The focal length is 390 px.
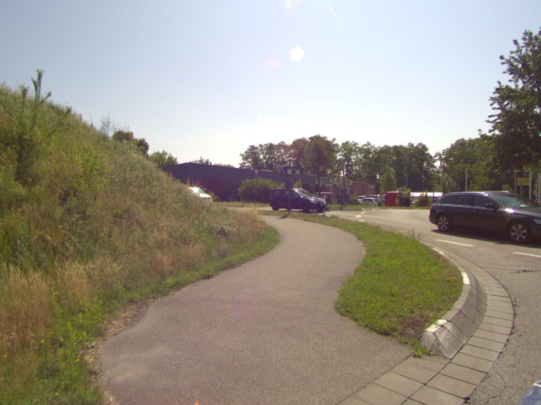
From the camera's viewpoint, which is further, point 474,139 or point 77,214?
point 474,139

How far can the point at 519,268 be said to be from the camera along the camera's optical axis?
26.7 ft

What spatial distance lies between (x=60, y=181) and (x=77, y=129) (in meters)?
5.43

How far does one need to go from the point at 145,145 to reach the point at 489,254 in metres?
61.2

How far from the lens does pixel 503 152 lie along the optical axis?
22.4 metres

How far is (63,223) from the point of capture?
7.35 metres

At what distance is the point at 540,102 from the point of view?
70.1 ft

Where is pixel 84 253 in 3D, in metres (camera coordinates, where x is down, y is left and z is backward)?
(0.93, 3.49, -6.95)

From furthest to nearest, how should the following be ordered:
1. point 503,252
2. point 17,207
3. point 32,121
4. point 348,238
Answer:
point 348,238 > point 503,252 > point 32,121 > point 17,207

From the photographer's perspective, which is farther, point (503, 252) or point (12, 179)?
point (503, 252)

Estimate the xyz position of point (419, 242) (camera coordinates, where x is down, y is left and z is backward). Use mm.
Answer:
(1020, -3970, -10802)

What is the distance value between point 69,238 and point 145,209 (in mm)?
3180

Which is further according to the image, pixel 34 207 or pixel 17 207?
pixel 17 207

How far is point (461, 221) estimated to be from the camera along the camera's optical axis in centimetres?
1412

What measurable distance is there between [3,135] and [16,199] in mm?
2090

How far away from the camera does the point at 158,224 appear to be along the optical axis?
9.49 metres

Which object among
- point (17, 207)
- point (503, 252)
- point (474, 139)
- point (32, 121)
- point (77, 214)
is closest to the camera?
point (17, 207)

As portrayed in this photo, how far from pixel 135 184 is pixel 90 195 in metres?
2.68

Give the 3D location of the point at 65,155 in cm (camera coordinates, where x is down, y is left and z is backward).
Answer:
(-124, 561, -1007)

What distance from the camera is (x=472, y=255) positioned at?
9.55 metres

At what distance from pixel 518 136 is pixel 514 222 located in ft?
41.6

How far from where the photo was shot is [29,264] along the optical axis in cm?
578

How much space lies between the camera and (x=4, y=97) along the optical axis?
34.0ft
